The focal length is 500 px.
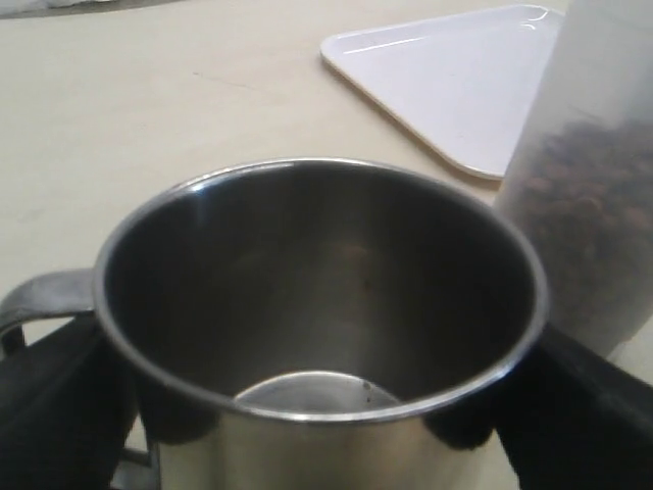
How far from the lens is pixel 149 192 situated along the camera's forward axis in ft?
0.818

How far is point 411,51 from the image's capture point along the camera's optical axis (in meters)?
0.394

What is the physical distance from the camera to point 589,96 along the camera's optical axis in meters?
0.139

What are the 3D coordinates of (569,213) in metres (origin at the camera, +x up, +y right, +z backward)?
(0.003, 0.076, -0.156)

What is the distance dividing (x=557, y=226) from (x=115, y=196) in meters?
0.195

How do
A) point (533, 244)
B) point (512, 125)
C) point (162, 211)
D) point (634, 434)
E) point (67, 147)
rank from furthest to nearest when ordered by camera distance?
point (512, 125) → point (67, 147) → point (533, 244) → point (162, 211) → point (634, 434)

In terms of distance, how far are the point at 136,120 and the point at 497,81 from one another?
252mm

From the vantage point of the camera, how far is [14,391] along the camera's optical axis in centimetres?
6.6

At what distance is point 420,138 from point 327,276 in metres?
0.188

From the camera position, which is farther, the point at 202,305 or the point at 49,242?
the point at 49,242

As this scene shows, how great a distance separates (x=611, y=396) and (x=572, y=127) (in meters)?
0.097

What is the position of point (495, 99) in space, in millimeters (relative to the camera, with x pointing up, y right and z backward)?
(85, 118, -348)

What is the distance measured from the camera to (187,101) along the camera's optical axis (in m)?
0.317

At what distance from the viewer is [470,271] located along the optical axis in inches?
4.44

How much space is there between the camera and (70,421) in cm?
7.3

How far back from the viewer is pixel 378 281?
0.132 metres

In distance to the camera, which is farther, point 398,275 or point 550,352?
point 398,275

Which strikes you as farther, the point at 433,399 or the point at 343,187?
the point at 343,187

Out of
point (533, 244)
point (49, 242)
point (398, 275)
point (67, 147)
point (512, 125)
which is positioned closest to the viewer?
point (398, 275)

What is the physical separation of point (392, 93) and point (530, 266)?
0.263 meters

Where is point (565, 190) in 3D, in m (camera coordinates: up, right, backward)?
(0.010, 0.074, -0.154)

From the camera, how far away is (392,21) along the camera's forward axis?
0.448 meters

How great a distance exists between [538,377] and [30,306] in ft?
0.296
